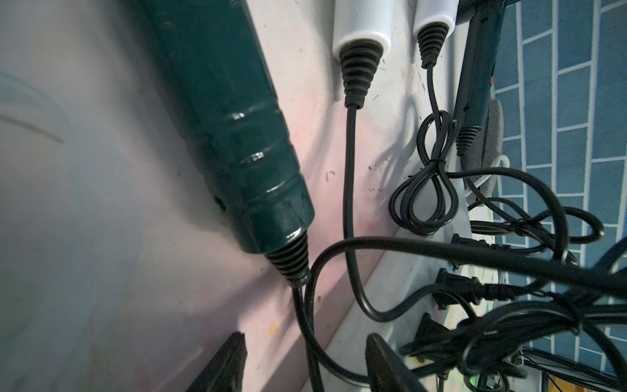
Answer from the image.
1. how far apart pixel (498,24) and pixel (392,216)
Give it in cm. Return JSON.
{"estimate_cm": 24.9}
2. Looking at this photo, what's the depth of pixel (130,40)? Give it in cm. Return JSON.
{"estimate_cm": 6.7}
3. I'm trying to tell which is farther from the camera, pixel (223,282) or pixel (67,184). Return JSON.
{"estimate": "pixel (223,282)"}
